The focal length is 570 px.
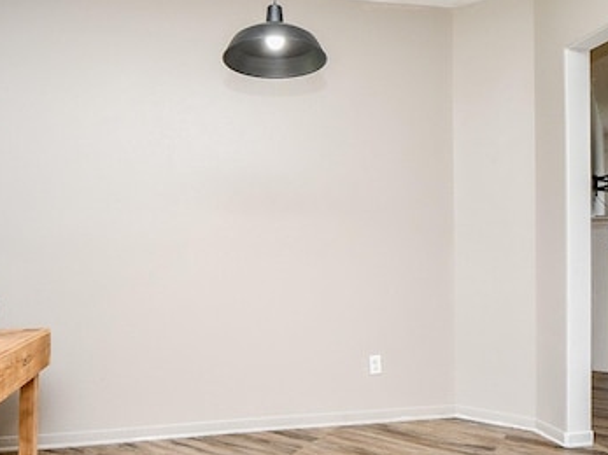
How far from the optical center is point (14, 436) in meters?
3.09

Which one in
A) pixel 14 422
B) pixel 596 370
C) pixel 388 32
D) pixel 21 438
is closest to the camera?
pixel 21 438

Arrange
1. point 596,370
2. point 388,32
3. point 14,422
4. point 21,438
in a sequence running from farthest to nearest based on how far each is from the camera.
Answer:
1. point 596,370
2. point 388,32
3. point 14,422
4. point 21,438

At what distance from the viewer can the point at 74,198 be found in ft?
10.5

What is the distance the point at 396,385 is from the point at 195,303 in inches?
55.2

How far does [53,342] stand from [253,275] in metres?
1.20

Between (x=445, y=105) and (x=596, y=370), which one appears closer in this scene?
(x=445, y=105)

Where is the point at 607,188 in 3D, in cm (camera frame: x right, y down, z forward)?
(285, -37, 542)

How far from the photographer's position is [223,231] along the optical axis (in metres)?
3.40

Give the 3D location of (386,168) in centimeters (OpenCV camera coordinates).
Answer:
(53, -37, 366)

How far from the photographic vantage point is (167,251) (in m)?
3.31

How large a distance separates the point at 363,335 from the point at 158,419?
4.44ft

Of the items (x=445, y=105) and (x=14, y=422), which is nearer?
(x=14, y=422)

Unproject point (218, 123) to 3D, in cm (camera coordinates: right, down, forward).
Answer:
(-52, -63, 342)

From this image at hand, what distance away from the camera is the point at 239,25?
3469mm

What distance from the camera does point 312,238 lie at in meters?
3.53

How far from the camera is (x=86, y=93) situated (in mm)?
3245

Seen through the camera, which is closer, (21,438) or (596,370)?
(21,438)

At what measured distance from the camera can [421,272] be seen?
12.1 feet

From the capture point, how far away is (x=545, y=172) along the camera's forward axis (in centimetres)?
339

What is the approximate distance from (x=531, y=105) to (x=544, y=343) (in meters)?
1.45

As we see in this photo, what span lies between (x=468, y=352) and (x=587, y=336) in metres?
0.73

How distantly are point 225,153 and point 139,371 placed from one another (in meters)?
1.39
